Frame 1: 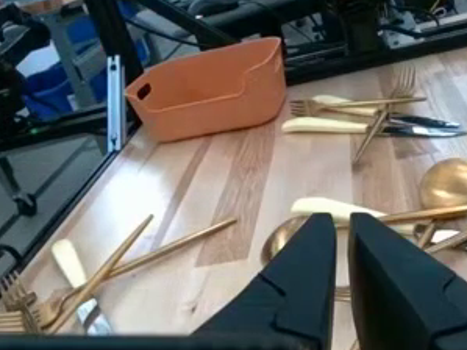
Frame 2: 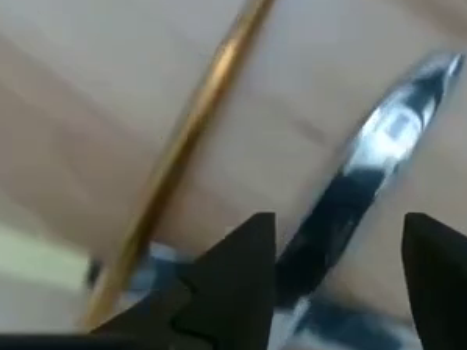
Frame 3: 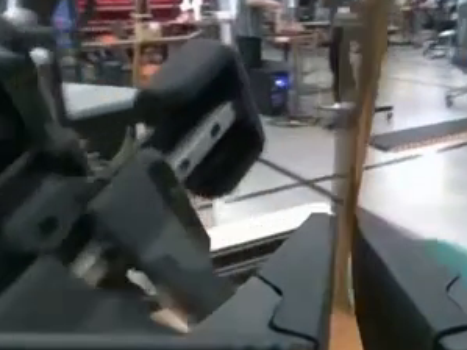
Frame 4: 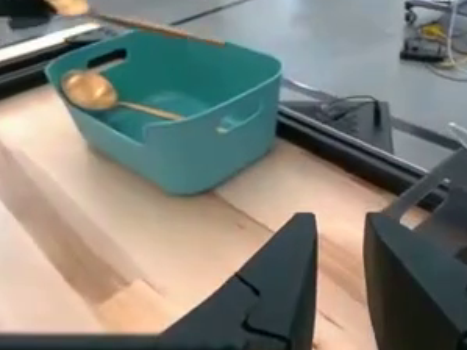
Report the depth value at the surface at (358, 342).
298 mm

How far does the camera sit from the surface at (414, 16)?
2926 mm

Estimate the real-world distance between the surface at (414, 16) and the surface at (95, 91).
2866 mm

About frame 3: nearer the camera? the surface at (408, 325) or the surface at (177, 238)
the surface at (408, 325)

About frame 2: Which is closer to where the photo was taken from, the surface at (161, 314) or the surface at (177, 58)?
the surface at (161, 314)

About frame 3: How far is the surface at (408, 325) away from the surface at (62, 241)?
130 mm

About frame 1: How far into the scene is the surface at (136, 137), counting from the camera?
737 mm

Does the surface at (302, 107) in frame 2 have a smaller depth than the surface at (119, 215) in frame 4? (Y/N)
Y

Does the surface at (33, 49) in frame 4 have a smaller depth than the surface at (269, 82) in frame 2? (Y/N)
N

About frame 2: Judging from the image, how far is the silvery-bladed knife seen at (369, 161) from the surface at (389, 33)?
36 mm

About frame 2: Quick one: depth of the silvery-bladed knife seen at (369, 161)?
139 mm

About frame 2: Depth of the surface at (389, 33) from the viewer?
136 mm

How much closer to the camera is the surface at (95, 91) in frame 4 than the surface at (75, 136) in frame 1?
353 mm

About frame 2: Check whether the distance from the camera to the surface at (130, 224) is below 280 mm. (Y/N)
Y

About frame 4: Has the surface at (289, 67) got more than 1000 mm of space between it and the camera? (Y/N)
Y

